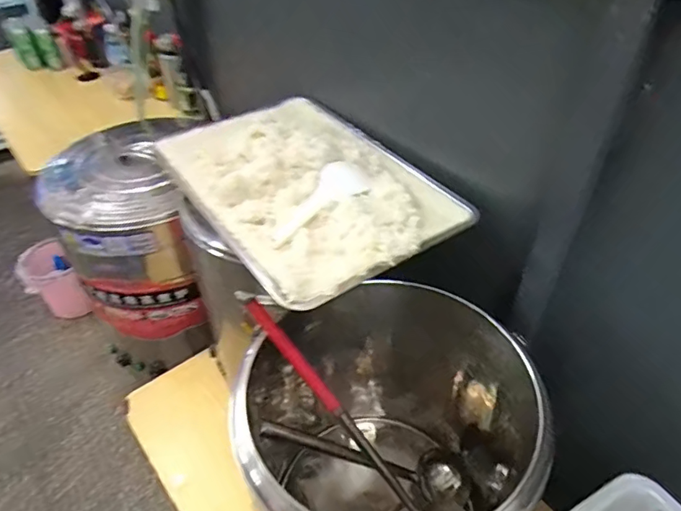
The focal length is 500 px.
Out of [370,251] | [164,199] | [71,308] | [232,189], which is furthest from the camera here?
[71,308]

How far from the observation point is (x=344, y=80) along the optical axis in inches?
56.35

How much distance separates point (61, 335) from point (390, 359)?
5.101ft

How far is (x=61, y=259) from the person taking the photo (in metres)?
1.99

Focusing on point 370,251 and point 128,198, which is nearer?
point 370,251

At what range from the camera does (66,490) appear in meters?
1.54

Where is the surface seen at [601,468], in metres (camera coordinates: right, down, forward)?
(0.480, 0.391, 0.913)

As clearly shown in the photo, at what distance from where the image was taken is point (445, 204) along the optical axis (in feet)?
2.92

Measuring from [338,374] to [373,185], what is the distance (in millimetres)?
437

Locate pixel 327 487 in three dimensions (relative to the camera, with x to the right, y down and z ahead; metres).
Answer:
(-0.030, 0.535, 1.148)

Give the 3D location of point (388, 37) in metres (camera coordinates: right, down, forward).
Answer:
(0.129, -0.587, 1.338)

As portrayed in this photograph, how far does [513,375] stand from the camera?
3.560ft

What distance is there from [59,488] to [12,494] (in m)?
0.15

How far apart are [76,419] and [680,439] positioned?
5.668 feet

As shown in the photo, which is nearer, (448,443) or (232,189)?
(232,189)

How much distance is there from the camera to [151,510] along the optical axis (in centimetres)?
147.5

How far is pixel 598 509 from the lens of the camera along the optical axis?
72.7cm

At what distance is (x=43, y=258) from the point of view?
193.5 centimetres

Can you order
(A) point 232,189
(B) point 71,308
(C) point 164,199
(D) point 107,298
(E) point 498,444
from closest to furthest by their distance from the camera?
(A) point 232,189 → (E) point 498,444 → (C) point 164,199 → (D) point 107,298 → (B) point 71,308

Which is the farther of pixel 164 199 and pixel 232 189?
pixel 164 199

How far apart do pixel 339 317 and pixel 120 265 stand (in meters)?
0.64

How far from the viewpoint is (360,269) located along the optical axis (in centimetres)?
75.7

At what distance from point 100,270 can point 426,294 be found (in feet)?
2.84
